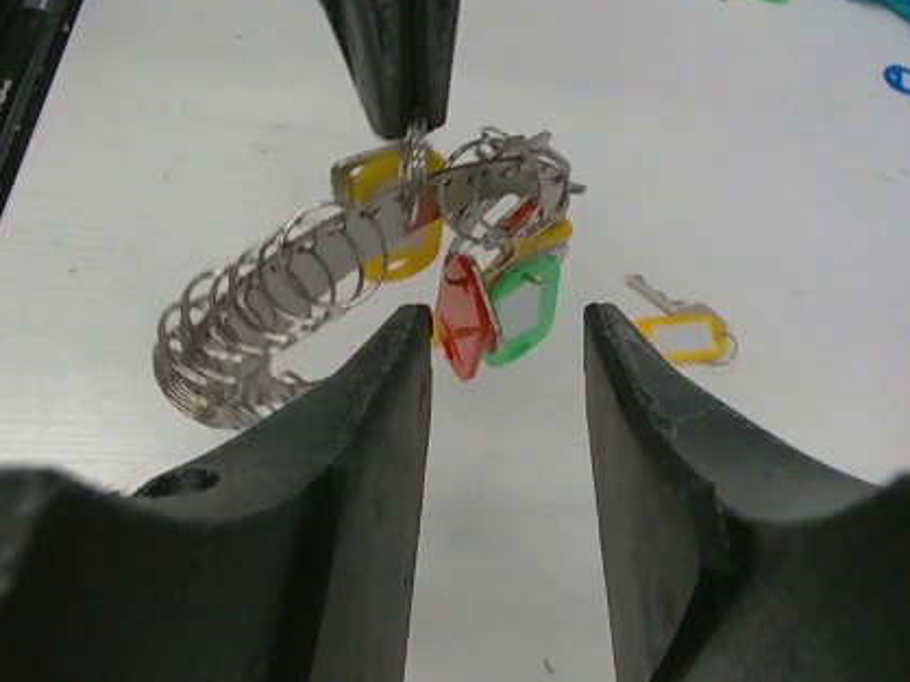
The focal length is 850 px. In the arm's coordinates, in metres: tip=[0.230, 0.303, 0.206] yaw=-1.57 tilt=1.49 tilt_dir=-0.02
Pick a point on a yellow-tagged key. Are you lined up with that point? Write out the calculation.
Yellow-tagged key: at (362, 175)
Spot straight below the gripper: (374, 570)
Offset right in the image ≈ -0.028 m
Offset up in the image ≈ 0.032 m
Image right, in the arm's axes = (cos(yaw), sin(yaw)) = (cos(-1.57), sin(-1.57)) = (0.001, -1.000)
Image up, in the arm's axes = (-sin(yaw), cos(yaw)) = (1.000, 0.001)
Move = offset right * image right + offset up * image up = -0.028 * (0.001, -1.000) + 0.032 * (1.000, 0.001) = (0.032, 0.028) m
Goal = tip + move = (0.230, 0.303) + (0.032, 0.028) = (0.262, 0.331) m
Length of the move = sqrt(0.032^2 + 0.028^2) = 0.043 m
Lined up (within 0.02 m)? 0.043 >= 0.02, so no
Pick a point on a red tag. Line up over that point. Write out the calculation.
Red tag: at (464, 308)
Spot straight below the gripper: (374, 570)
Offset right in the image ≈ -0.002 m
Offset up in the image ≈ 0.019 m
Image right, in the arm's axes = (cos(yaw), sin(yaw)) = (cos(-1.57), sin(-1.57)) = (0.001, -1.000)
Image up, in the arm's axes = (-sin(yaw), cos(yaw)) = (1.000, 0.001)
Move = offset right * image right + offset up * image up = -0.002 * (0.001, -1.000) + 0.019 * (1.000, 0.001) = (0.019, 0.002) m
Goal = tip + move = (0.230, 0.303) + (0.019, 0.002) = (0.249, 0.305) m
Length of the move = sqrt(0.019^2 + 0.002^2) = 0.019 m
Lined up before moving (within 0.02 m)? 0.019 < 0.02, so yes
